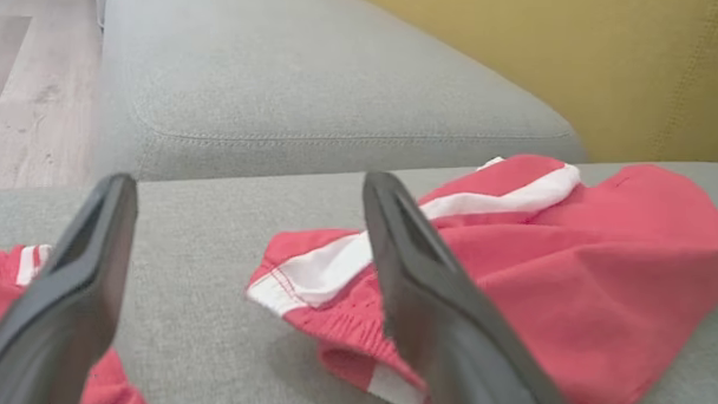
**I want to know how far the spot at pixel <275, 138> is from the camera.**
roughly 569 mm

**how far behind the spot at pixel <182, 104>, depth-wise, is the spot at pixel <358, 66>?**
roughly 146 mm

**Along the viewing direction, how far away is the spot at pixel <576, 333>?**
roughly 248 mm

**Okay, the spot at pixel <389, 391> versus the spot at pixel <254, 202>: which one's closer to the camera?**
the spot at pixel <389, 391>

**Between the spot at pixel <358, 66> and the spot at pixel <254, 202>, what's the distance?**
roughly 400 mm

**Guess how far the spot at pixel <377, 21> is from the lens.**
roughly 996 mm

